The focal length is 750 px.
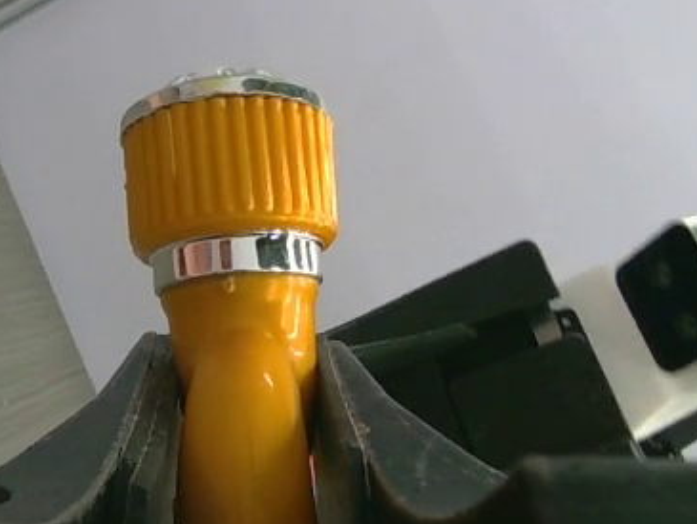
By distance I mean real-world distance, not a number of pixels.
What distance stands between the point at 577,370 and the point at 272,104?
16.7 cm

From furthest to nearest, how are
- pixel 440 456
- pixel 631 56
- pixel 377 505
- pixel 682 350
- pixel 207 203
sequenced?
pixel 631 56
pixel 682 350
pixel 207 203
pixel 440 456
pixel 377 505

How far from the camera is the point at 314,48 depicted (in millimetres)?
815

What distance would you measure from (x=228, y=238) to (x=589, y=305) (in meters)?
0.187

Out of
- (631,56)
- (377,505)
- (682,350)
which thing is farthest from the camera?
(631,56)

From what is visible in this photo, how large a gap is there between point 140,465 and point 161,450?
1.5cm

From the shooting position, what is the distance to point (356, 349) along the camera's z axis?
243 mm

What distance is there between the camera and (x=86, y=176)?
32.72 inches

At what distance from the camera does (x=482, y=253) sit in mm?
796

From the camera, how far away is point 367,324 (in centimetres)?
24.9

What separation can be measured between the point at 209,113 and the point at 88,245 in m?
0.755

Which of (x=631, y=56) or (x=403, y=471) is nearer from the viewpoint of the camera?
(x=403, y=471)

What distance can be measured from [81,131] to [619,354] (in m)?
0.716

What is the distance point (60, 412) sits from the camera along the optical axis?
0.709 meters

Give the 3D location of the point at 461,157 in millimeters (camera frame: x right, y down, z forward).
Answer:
(116, -109, 801)

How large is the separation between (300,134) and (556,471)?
0.100 meters

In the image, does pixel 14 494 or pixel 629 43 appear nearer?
pixel 14 494

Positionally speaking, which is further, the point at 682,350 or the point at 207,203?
the point at 682,350

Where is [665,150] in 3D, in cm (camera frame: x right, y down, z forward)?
(31.5, -11.2, 78.6)

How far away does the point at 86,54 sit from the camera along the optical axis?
0.835 m

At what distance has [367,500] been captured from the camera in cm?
7.6

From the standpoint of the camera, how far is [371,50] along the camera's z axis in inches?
31.89

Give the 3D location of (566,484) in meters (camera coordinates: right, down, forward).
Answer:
(0.010, 0.010, 0.036)
